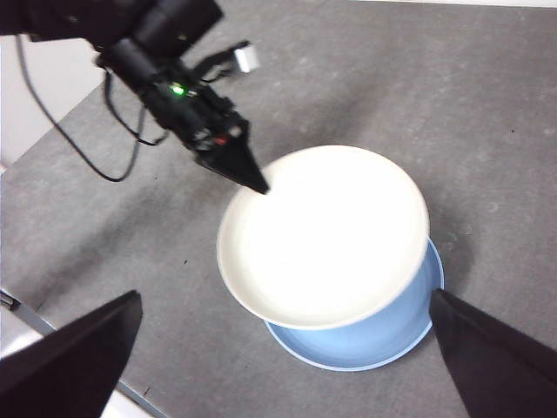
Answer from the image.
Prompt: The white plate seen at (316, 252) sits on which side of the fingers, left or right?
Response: right

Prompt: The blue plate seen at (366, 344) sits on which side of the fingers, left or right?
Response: right

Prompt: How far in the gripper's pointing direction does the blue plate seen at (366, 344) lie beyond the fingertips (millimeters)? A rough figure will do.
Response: 216 millimetres

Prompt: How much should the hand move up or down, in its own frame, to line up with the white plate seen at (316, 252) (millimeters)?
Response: 102 millimetres down

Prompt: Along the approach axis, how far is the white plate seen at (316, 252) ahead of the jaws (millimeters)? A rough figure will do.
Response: 225 millimetres

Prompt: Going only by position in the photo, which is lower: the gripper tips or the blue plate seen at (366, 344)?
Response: the blue plate seen at (366, 344)

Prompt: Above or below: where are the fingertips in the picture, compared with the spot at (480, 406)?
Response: above

